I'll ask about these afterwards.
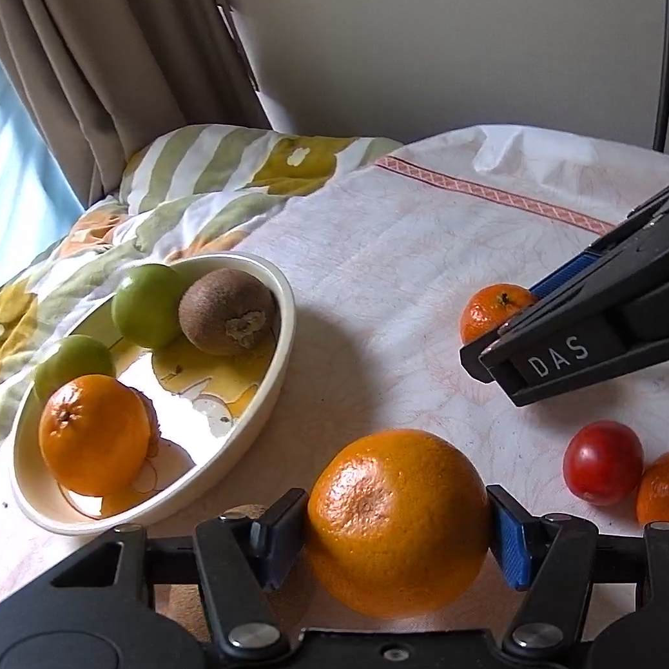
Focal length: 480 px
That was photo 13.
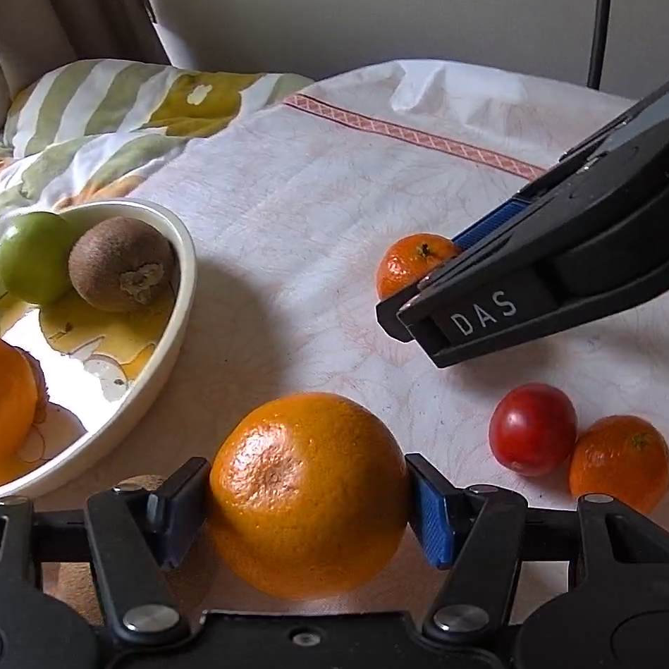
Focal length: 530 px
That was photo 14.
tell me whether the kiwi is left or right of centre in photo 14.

left

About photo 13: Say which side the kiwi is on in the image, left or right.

left

